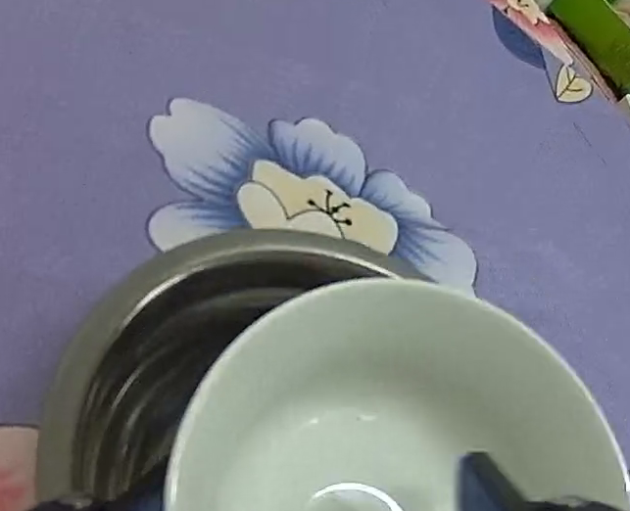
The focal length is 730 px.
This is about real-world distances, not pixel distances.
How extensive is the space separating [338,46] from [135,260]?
203 millimetres

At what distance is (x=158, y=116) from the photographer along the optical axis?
273 mm

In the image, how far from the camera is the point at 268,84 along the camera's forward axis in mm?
324

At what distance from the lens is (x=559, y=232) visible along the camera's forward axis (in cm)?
37.1

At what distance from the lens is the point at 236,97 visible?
306 millimetres

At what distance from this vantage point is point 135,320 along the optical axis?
167 millimetres

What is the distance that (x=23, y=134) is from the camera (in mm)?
234

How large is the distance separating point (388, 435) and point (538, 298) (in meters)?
0.17

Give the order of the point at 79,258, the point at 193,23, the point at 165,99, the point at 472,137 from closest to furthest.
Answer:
the point at 79,258 → the point at 165,99 → the point at 193,23 → the point at 472,137

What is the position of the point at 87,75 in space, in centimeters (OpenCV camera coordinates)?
(-8.9, -7.0, 26.9)

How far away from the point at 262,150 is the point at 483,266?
10.8 centimetres

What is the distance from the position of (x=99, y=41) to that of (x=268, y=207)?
0.336 ft

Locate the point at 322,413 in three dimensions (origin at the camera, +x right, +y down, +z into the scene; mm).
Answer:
(2, 37, 168)

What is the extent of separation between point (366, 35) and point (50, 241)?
24.9cm

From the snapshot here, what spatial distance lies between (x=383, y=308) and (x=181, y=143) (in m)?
0.13

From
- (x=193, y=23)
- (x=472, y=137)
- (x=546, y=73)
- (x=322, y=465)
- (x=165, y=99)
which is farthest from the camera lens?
(x=546, y=73)

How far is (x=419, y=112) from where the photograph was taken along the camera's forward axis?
1.225 feet

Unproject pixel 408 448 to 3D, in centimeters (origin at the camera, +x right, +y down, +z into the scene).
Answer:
(2.3, 4.7, 17.4)

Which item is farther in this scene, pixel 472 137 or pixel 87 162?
pixel 472 137

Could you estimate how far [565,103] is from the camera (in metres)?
0.49

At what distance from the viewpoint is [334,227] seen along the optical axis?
0.28 metres

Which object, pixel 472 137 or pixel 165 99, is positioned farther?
pixel 472 137

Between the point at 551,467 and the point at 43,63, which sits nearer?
the point at 551,467
